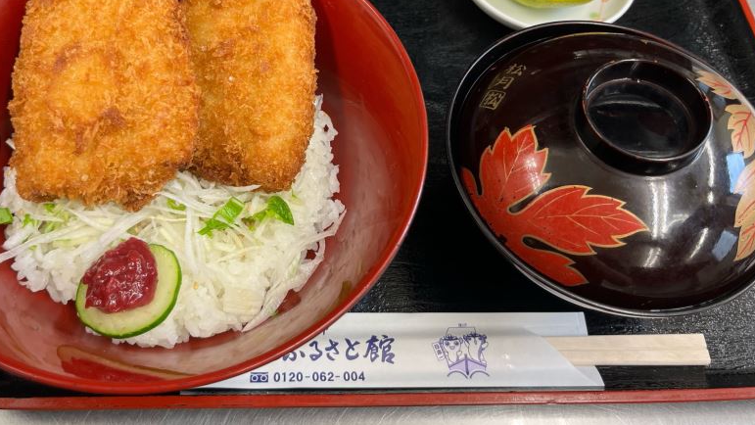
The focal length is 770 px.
Operator: What depth does the camera see the paper chopstick wrapper near <431, 354> at in cm?
Robot: 26.6 centimeters
Operator: What depth does the camera see point <214, 55> at in cm?
Robot: 27.7 centimeters
Operator: What depth does the camera see the chopstick pair near <633, 350> at in cm?
Robot: 27.2 centimeters
Operator: What depth does the camera see the small white dish near <512, 9> at in cm?
Robot: 35.9 centimeters
Operator: What depth does the camera see point <315, 275> at in cm?
Robot: 26.9 centimeters
Operator: What depth does the camera see point <340, 10> at in cm?
Robot: 27.9 centimeters
Operator: Find the distance between point <459, 269> and the camera. Give it in cm.
Robot: 28.8 centimeters
